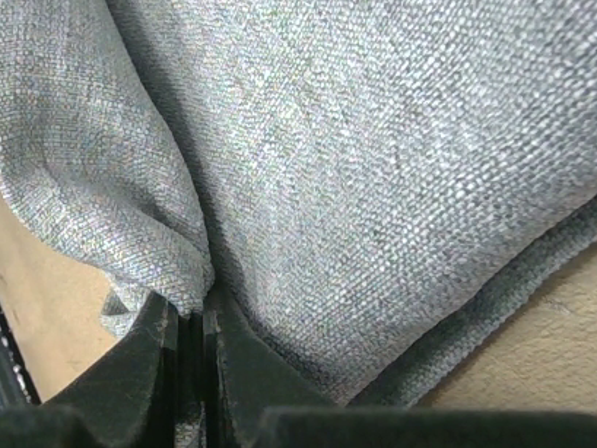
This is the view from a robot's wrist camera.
From this vantage point, how far off is the spot at pixel (377, 339)?

About 0.105 m

The spot at pixel (47, 5): more than 0.05 m from the lens or not? Reply YES or NO.

YES

If you measured from the camera, would the spot at pixel (149, 279) or the spot at pixel (469, 232) be closer?

The spot at pixel (469, 232)

Which is farther out, the spot at pixel (464, 178) or the spot at pixel (79, 221)?

The spot at pixel (79, 221)

